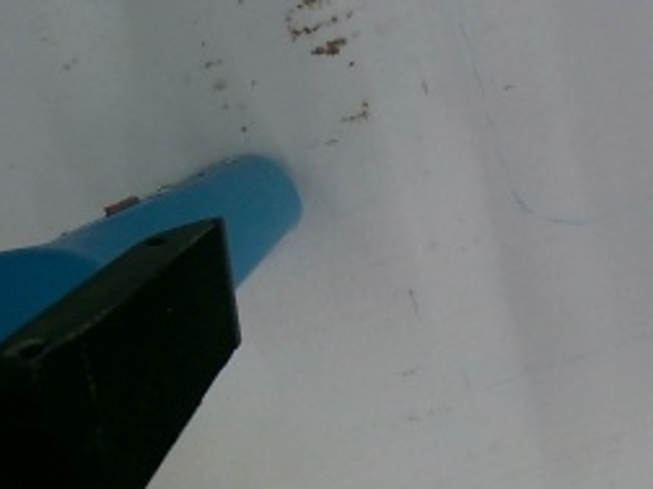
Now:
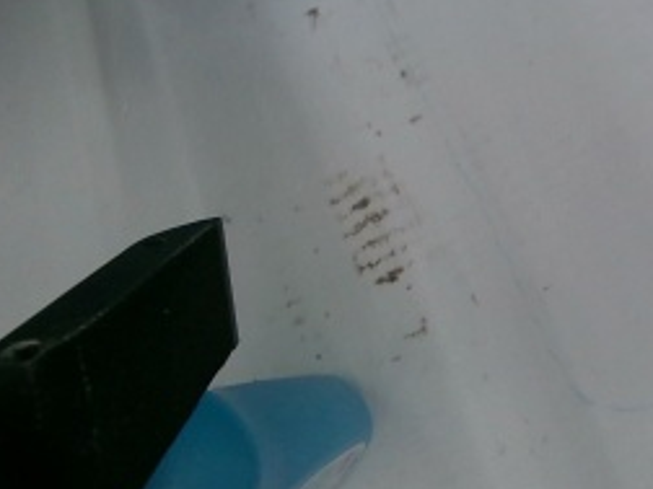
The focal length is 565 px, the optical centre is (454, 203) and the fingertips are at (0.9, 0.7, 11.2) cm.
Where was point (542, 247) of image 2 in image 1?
[512, 38]
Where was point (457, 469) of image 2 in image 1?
[386, 255]
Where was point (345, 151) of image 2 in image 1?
out of view
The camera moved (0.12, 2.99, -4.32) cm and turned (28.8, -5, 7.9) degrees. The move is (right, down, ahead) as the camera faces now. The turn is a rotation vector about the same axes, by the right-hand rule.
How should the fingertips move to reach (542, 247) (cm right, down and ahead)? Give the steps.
Match in image 1: (512, 38)
Lens distortion: small
Without the rotation = (512, 38) rotated by (-28.8, 5, -7.9) degrees = (558, 318)
Parallax in y = 318 - 247 = 71 px
Pixels from centre = 318 - 203 = 115 px
Depth = (focal length · move down - pixels from centre · move ahead) / parallax = (565 · 2.99 - 115 · (-4.32)) / 71 = (1689.35 - (-496.8)) / 71 = 2186.15 / 71 = 30.8 cm
Right of the camera = (x - centre x) · depth / focal length = (542 - 454) · 30.8 / 565 = 4.8 cm
Down from the camera = (y - centre y) · depth / focal length = (247 - 203) · 30.8 / 565 = 2.4 cm
Offset = (right, down, depth) - fingertips = (4.8, 2.4, 30.8) - (0.9, 0.7, 11.2) = (3.9, 1.7, 19.6) cm
Between the fingers? no
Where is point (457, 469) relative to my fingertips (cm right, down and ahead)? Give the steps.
Match in image 1: (386, 255)
Lens distortion: small
Without the rotation = (386, 255) rotated by (-28.8, 5, -7.9) degrees = (460, 590)
Parallax in y = 590 - 469 = 121 px
Pixels from centre = 590 - 203 = 387 px
Depth = (focal length · move down - pixels from centre · move ahead) / parallax = (565 · 2.99 - 387 · (-4.32)) / 121 = (1689.35 - (-1671.84)) / 121 = 3361.19 / 121 = 27.8 cm
Right of the camera = (x - centre x) · depth / focal length = (457 - 454) · 27.8 / 565 = 0.1 cm
Down from the camera = (y - centre y) · depth / focal length = (469 - 203) · 27.8 / 565 = 13.1 cm
Offset = (right, down, depth) - fingertips = (0.1, 13.1, 27.8) - (0.9, 0.7, 11.2) = (-0.8, 12.4, 16.6) cm
Between the fingers? no
